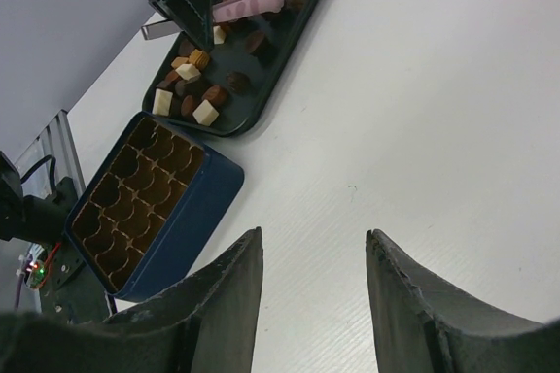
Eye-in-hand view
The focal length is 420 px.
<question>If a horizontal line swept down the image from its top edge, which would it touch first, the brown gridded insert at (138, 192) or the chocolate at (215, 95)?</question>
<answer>the chocolate</answer>
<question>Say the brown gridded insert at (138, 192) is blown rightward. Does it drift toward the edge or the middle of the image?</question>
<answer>the middle</answer>
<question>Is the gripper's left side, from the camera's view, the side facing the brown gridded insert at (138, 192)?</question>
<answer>yes</answer>
